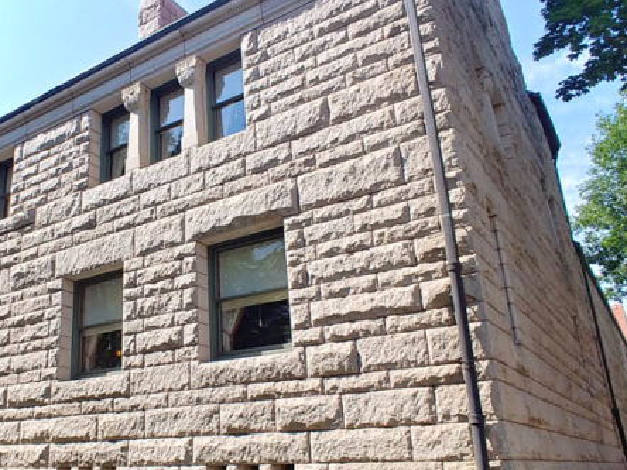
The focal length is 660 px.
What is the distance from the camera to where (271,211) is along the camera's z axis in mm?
8017

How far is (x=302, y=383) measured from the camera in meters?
7.17

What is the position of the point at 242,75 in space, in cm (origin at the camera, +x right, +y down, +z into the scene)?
(-107, -229, 950)

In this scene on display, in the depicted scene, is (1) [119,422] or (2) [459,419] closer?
(2) [459,419]

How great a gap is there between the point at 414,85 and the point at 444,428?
3.68 metres

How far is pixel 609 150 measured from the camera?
82.9 ft

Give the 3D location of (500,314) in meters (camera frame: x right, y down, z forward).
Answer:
(1.87, 0.83, 7.44)

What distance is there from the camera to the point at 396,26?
8158 mm

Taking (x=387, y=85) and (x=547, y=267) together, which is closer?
(x=387, y=85)

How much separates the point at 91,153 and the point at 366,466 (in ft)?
21.5

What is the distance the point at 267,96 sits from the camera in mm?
8761

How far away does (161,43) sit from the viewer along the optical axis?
32.4 ft

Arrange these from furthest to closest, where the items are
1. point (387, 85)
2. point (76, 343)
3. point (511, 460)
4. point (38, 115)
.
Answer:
point (38, 115), point (76, 343), point (387, 85), point (511, 460)

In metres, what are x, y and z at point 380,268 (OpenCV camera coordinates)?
(0.65, 0.36, 7.23)

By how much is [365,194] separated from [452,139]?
3.43 feet

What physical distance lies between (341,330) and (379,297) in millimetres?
538

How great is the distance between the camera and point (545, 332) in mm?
9737

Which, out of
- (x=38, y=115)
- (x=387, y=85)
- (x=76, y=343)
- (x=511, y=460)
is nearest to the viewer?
(x=511, y=460)

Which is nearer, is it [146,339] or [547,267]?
[146,339]

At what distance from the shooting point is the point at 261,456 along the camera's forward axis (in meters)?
7.13

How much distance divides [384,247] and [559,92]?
10392 mm

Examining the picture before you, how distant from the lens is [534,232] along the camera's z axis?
37.5 feet

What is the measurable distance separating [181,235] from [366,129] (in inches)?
106
